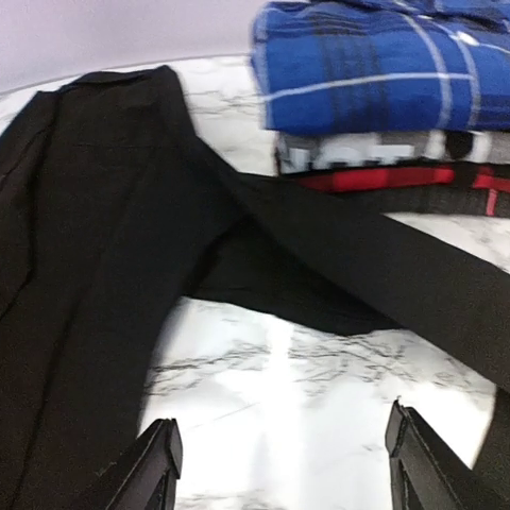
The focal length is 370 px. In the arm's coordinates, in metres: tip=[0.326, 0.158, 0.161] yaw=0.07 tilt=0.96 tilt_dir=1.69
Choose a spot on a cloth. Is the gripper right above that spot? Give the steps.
Cloth: pixel (346, 66)
Going straight down, the gripper lands at: (291, 438)
Gap right in the picture ≈ 0.041 m
Gap up in the picture ≈ 0.183 m
Picture right, in the arm's axes = (cos(yaw), sin(yaw)) = (cos(0.07), sin(0.07)) = (0.998, 0.070)
Picture up, in the arm's axes = (-sin(yaw), cos(yaw)) = (-0.070, 0.998)
Move = gap right · picture right + gap up · picture up = 0.041 · (0.998, 0.070) + 0.183 · (-0.070, 0.998) = (0.028, 0.186) m
Target = tip + move = (0.326, 0.158) + (0.028, 0.186) = (0.354, 0.344) m
Length of the move = √(0.028² + 0.186²) = 0.188 m
Lined up (within 0.02 m)? 0.188 ≥ 0.02, so no
